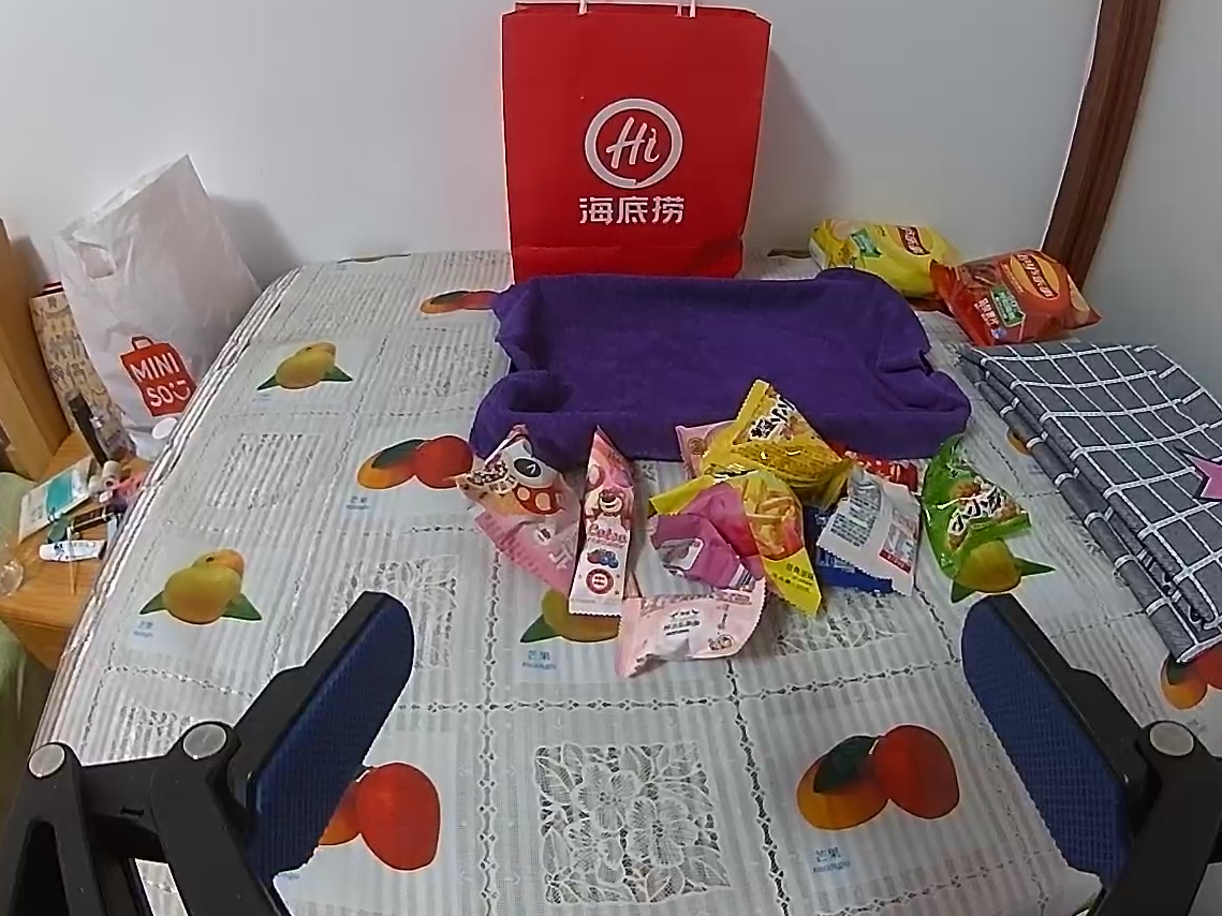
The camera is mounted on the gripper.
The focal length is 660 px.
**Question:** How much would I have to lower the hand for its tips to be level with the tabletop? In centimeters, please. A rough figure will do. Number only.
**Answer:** 19

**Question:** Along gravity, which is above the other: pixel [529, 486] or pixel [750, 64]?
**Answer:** pixel [750, 64]

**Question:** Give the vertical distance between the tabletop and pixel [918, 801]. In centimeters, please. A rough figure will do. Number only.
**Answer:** 0

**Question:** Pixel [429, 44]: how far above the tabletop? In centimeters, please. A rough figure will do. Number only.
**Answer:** 24

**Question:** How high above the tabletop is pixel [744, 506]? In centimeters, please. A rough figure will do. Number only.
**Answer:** 5

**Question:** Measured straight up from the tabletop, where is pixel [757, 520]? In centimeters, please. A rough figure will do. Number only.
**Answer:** 5

